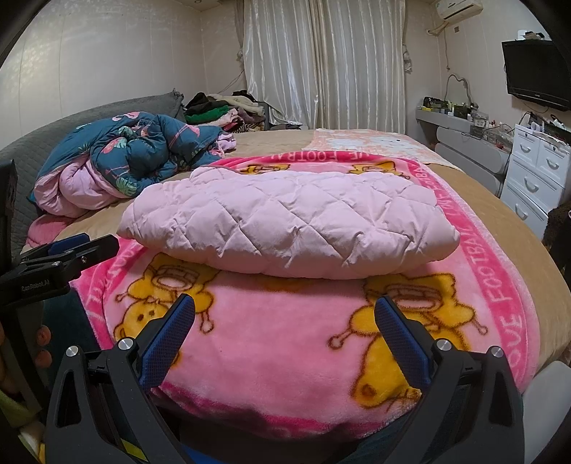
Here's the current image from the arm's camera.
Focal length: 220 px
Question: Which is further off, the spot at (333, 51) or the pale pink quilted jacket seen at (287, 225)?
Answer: the spot at (333, 51)

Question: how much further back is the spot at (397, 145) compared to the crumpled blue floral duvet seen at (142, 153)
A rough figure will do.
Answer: 12 inches

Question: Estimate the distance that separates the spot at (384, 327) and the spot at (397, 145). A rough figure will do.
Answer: 53 inches

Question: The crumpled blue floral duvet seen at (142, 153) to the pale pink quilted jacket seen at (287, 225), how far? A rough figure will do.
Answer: 36 inches

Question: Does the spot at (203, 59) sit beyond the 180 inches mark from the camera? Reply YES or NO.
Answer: NO

